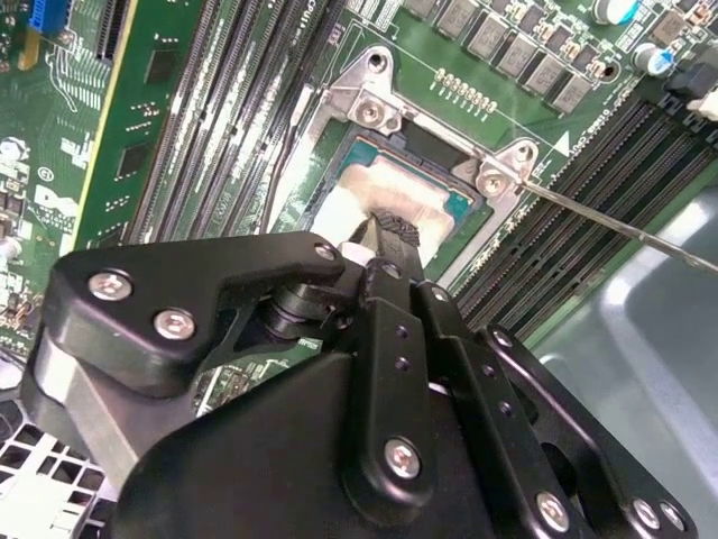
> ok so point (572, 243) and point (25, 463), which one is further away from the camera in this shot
I'd go with point (25, 463).
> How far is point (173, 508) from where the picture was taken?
Approximately 4.9 cm.
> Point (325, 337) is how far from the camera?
Depth: 11.4 cm.
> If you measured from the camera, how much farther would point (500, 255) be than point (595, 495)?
Depth difference is 7.8 cm.
